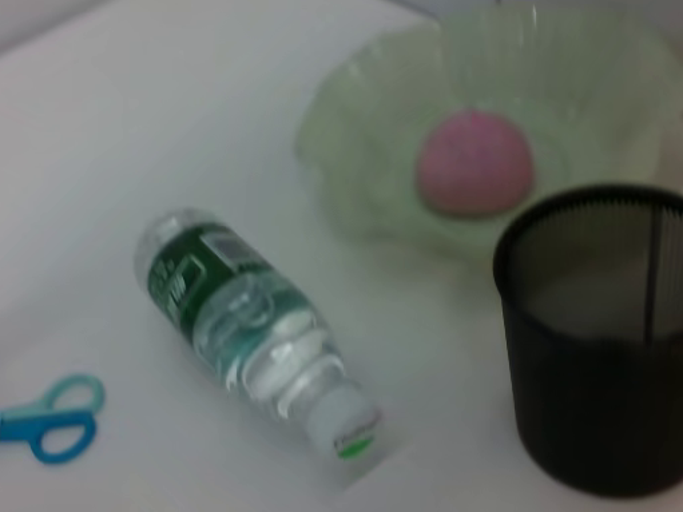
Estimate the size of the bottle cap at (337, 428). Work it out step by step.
Physical size ≈ 3.0 cm
Edges: (318, 448), (367, 399)
Size in the image = √((367 - 318)² + (448 - 399)²) = 69 px
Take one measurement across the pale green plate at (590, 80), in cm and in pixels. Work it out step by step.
Physical size ≈ 21.2 cm
Edges: (322, 197), (661, 39)
Size in the image = √((661 - 322)² + (197 - 39)²) = 374 px
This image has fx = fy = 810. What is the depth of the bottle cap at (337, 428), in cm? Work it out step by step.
Depth = focal length × physical size / size in the image = 810 × 3.0 / 69 = 35.2 cm
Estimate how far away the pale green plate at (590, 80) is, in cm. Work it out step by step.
Depth = focal length × physical size / size in the image = 810 × 21.2 / 374 = 45.9 cm
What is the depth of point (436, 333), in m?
0.42
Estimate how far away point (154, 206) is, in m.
0.56
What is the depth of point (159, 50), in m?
0.72
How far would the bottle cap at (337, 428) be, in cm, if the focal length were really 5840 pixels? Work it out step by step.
Depth = focal length × physical size / size in the image = 5840 × 3.0 / 69 = 253.9 cm
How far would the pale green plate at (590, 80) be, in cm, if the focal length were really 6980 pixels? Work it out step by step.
Depth = focal length × physical size / size in the image = 6980 × 21.2 / 374 = 395.7 cm
